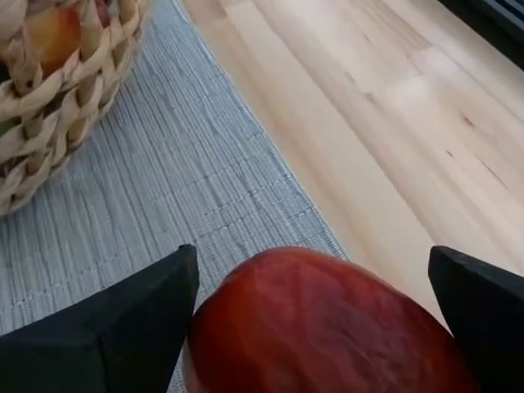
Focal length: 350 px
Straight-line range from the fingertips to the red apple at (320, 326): 3.2 centimetres.
